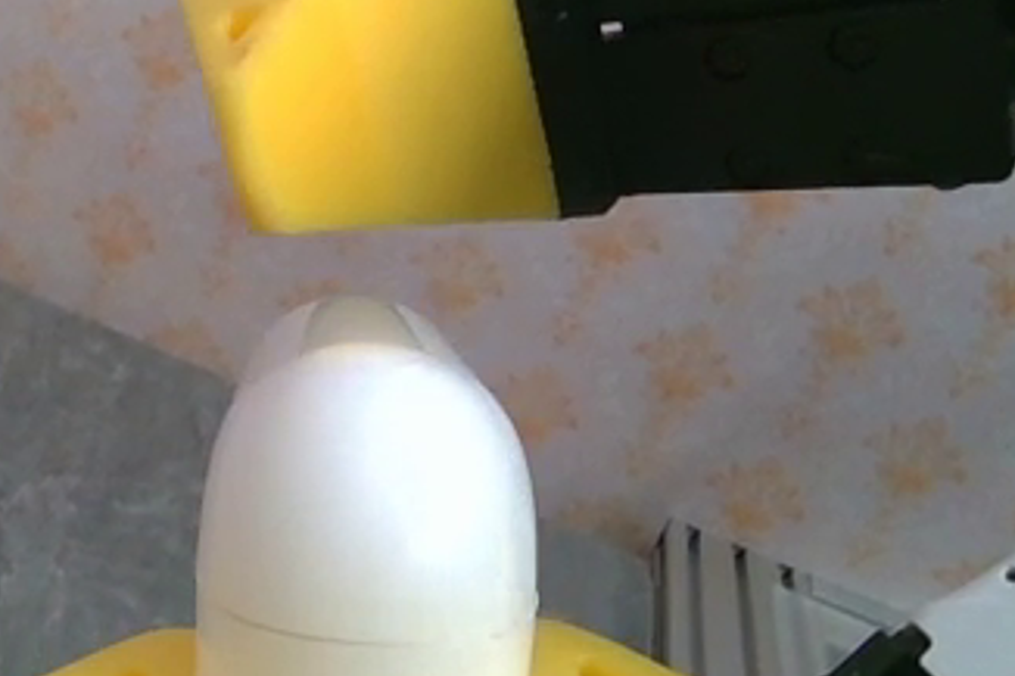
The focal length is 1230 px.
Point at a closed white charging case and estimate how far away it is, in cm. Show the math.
Location: (368, 587)
Opposite edges: (197, 643), (530, 643)
Apparent size = 530 - 197 = 333 px
True size ~ 1.9 cm
Distance from the camera = focal length * true size / apparent size = 1230 * 1.9 / 333 = 7.0 cm
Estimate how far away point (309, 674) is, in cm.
6.7
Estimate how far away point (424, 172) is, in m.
0.135
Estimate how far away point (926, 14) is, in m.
0.145
